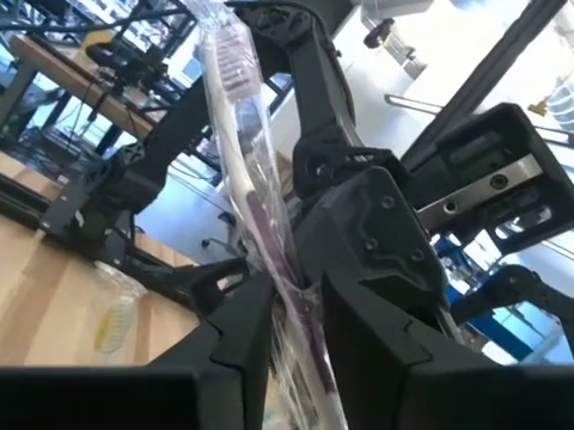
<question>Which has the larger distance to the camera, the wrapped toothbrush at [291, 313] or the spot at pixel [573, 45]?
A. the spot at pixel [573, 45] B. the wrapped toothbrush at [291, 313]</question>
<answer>A</answer>
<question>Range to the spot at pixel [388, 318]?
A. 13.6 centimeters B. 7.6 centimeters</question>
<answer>B</answer>
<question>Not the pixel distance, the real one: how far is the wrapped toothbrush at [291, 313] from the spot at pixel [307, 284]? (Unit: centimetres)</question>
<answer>1.2 centimeters</answer>
